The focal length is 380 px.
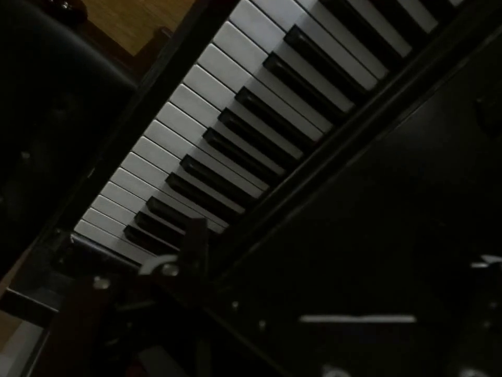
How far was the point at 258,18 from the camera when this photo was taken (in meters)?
0.33

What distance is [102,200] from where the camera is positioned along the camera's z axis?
43.4 cm

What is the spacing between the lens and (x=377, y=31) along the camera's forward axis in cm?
34.2

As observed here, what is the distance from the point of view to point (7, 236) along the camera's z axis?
2.679 feet

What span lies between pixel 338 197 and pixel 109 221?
26.8 centimetres

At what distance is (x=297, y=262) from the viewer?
0.40 m

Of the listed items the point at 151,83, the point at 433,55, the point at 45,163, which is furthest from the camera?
the point at 45,163

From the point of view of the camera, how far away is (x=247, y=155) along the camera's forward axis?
1.330 ft

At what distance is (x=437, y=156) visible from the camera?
0.31 metres

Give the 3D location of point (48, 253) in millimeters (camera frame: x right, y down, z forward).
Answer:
(-248, 80, 461)

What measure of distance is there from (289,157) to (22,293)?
1.140ft

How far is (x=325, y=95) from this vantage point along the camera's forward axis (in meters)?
0.37

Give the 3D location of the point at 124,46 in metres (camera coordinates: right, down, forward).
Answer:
(-0.354, -0.400, 1.069)

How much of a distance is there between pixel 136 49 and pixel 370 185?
0.93 metres

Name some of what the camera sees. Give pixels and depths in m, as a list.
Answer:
- raised end block (37, 286): 0.452 m
- dark fallboard (370, 193): 0.343 m

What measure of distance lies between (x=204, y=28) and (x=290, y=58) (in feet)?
0.27

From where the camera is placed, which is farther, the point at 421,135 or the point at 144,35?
the point at 144,35
